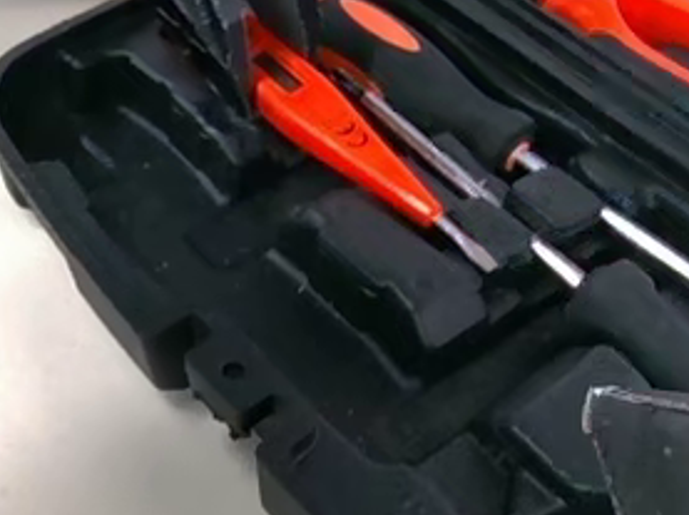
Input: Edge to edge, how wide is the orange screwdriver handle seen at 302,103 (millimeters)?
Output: 17mm
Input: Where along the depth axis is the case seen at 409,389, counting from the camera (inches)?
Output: 9in
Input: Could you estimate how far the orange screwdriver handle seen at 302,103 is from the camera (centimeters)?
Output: 26cm
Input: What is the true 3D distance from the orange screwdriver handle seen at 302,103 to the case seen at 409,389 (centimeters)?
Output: 8cm
